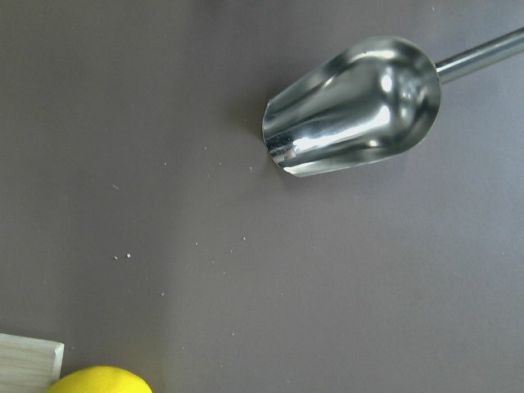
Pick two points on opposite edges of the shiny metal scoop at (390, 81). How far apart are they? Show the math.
Real span ~ 9.5 cm
Edge pixels: (366, 39), (423, 137)
Apparent span = sqrt((423 - 366)**2 + (137 - 39)**2) = 113 px
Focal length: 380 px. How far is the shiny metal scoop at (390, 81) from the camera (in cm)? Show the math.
Depth = focal length * real span / apparent span = 380 * 9.5 / 113 = 31.9 cm
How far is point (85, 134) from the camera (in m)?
0.327
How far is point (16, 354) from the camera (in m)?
0.324
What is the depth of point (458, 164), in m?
0.360
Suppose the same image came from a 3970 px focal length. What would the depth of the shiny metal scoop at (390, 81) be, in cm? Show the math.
Depth = focal length * real span / apparent span = 3970 * 9.5 / 113 = 333.8 cm
